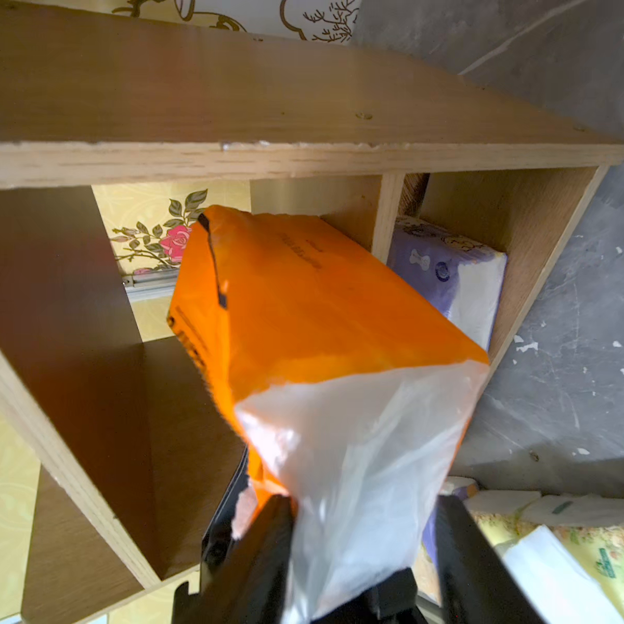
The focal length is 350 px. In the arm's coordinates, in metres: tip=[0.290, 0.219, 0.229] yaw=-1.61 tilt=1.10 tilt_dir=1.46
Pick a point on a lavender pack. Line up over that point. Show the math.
Lavender pack: pixel (447, 271)
Going straight down, the gripper lands at: (360, 513)
Error right in the picture ≈ -0.139 m, ignoring height (the point only appears right of the landing spot because of the viewpoint)
Error up in the picture ≈ 0.010 m
Picture right, in the arm's axes = (cos(yaw), sin(yaw)) = (cos(-1.61), sin(-1.61)) = (-0.039, -0.999)
Picture up, in the arm's axes = (-sin(yaw), cos(yaw)) = (0.999, -0.039)
Move = error right × picture right + error up × picture up = -0.139 × (-0.039, -0.999) + 0.010 × (0.999, -0.039) = (0.015, 0.138) m
Goal = tip + move = (0.290, 0.219) + (0.015, 0.138) = (0.305, 0.357) m
Distance to move = √(0.015² + 0.138²) = 0.139 m
Already lined up (within 0.02 m)? 0.139 ≥ 0.02, so no
